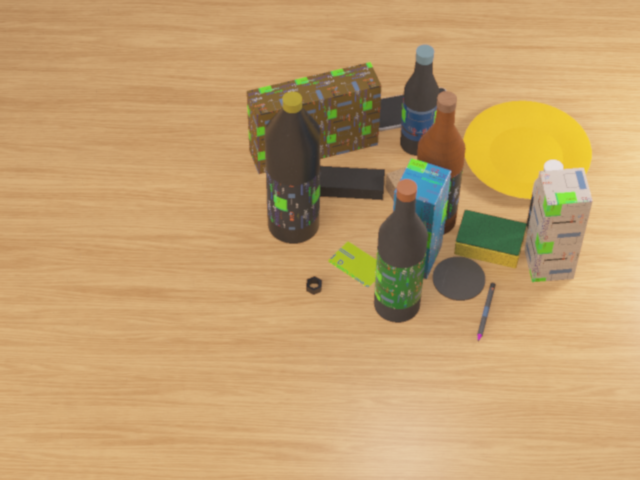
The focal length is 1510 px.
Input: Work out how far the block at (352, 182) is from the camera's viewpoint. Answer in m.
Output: 2.56
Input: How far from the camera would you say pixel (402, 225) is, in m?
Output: 2.25
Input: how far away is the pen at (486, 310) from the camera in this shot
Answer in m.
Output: 2.43
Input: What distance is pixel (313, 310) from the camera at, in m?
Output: 2.44
